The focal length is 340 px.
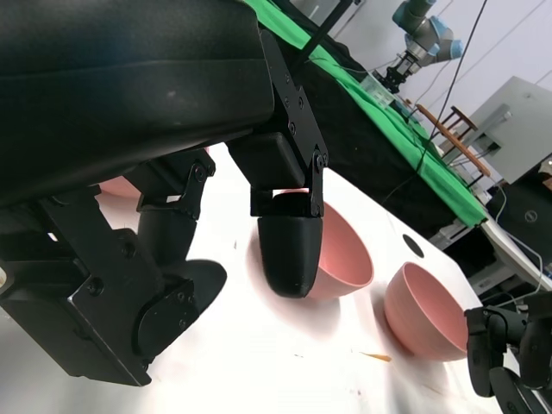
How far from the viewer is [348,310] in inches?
14.26

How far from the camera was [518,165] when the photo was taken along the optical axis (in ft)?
4.561

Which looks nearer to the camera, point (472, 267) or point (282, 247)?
point (282, 247)

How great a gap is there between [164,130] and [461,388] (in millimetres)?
472

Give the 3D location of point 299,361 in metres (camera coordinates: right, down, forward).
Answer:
(0.015, 0.121, 0.267)

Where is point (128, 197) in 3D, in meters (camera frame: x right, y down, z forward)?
(-0.118, -0.007, 0.265)

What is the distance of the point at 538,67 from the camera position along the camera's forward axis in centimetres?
201.0

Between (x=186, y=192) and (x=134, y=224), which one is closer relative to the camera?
(x=186, y=192)

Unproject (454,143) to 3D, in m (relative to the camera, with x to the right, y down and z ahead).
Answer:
(0.593, -0.216, 1.157)

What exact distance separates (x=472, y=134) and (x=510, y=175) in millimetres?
277

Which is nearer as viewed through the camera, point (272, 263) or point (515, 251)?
point (272, 263)

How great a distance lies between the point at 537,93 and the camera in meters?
1.490

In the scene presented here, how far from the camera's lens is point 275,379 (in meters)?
0.240

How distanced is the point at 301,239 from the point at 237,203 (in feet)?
0.801

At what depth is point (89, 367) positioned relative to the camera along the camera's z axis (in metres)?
0.087

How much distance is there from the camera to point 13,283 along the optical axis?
7.9cm

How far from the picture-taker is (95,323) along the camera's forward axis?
0.078 meters

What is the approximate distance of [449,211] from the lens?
1105mm

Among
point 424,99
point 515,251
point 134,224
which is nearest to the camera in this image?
point 134,224

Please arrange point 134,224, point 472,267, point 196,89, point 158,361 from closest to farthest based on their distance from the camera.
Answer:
point 196,89 < point 158,361 < point 134,224 < point 472,267

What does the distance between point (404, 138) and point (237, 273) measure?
85.4cm

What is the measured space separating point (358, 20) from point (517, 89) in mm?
871

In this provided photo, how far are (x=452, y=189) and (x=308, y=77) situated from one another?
0.571 metres
